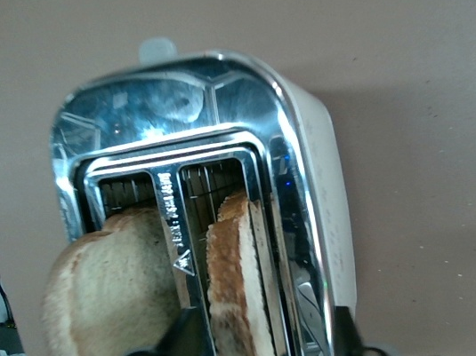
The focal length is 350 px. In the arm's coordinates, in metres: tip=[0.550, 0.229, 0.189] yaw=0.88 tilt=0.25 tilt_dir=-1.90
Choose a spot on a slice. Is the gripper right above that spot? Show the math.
Slice: pixel (240, 326)
Going straight down, the gripper lands at: (265, 323)
Error right in the picture: about -0.005 m
Error up in the picture: about 0.010 m
Picture right, in the arm's axes = (cos(yaw), sin(yaw)) = (cos(0.88), sin(0.88)) = (0.637, 0.771)
Picture up, in the arm's axes = (-sin(yaw), cos(yaw)) = (-0.771, 0.637)
Move = error right * picture right + error up * picture up = -0.005 * (0.637, 0.771) + 0.010 * (-0.771, 0.637) = (-0.011, 0.003) m
Target = tip + move = (0.550, 0.229) + (-0.011, 0.003) = (0.539, 0.232) m
Length of the move = sqrt((-0.011)^2 + 0.003^2) = 0.011 m
Lined up (within 0.02 m)? 0.011 < 0.02, so yes
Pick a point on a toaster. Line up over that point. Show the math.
Toaster: pixel (174, 133)
Going straight down, the gripper lands at: (265, 323)
Error right in the picture: about -0.050 m
Error up in the picture: about 0.090 m
Picture right, in the arm's axes = (cos(yaw), sin(yaw)) = (cos(0.88), sin(0.88)) = (0.637, 0.771)
Picture up, in the arm's axes = (-sin(yaw), cos(yaw)) = (-0.771, 0.637)
Move = error right * picture right + error up * picture up = -0.050 * (0.637, 0.771) + 0.090 * (-0.771, 0.637) = (-0.101, 0.019) m
Target = tip + move = (0.550, 0.229) + (-0.101, 0.019) = (0.449, 0.248) m
Length of the move = sqrt((-0.101)^2 + 0.019^2) = 0.103 m
Lined up already (within 0.02 m)? 0.103 >= 0.02, so no
